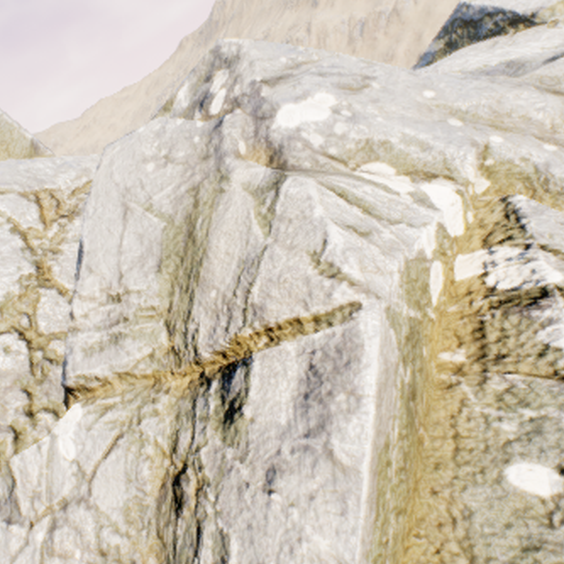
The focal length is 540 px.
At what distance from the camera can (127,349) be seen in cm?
556

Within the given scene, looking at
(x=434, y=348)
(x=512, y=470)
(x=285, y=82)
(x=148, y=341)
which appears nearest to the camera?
(x=512, y=470)

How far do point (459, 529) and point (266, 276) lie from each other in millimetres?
2173

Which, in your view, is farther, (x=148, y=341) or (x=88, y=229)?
(x=88, y=229)

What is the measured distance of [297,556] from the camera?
3739 mm

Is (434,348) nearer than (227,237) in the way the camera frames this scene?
Yes

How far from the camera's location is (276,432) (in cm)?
411

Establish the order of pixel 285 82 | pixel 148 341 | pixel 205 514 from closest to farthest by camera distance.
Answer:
pixel 205 514 < pixel 148 341 < pixel 285 82

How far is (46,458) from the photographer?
544 cm

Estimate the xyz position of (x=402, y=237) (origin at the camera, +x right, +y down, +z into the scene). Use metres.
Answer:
(0.91, -0.37, 4.43)

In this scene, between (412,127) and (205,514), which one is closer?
(205,514)

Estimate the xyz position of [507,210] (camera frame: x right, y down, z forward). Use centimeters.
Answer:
(186, -64, 487)

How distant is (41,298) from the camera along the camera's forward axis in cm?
746

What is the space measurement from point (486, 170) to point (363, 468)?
300 cm

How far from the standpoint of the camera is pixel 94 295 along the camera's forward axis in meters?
5.87

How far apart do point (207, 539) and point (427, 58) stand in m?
18.4

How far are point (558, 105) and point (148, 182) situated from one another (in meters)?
4.25

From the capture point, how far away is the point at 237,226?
5.10m

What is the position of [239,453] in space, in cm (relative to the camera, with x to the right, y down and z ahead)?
(-35, 127, 432)

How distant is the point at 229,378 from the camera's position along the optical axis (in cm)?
462

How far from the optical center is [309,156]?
5.31 metres

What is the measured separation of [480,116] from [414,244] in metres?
2.02

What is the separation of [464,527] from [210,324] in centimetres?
237
